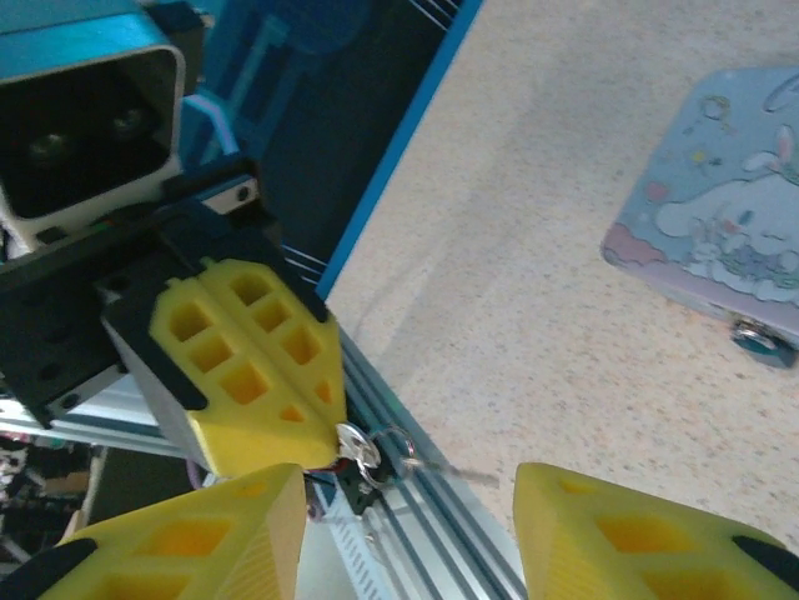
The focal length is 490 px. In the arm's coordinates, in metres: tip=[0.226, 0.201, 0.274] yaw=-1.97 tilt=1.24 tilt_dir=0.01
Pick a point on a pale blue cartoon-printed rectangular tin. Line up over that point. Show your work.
Pale blue cartoon-printed rectangular tin: pixel (705, 228)
Spot straight below the gripper: right of the picture
Offset right in the picture ~ 0.030 m (measured parallel to the ground, though from here the point appears left of the landing spot)
Offset up in the picture ~ 0.156 m
Picture right, in the arm's axes = (cos(yaw), sin(yaw)) = (cos(-1.97), sin(-1.97)) = (-0.389, -0.921)
Picture up, in the arm's axes = (-sin(yaw), cos(yaw)) = (0.921, -0.389)
Move = offset right * picture right + offset up * picture up = 0.030 * (-0.389, -0.921) + 0.156 * (0.921, -0.389) = (0.132, -0.088) m
Goal = tip + move = (0.226, 0.201) + (0.132, -0.088) = (0.358, 0.113) m
Length of the move = sqrt(0.132**2 + (-0.088)**2) = 0.159 m
Already lined up (within 0.02 m)? 0.159 >= 0.02, so no
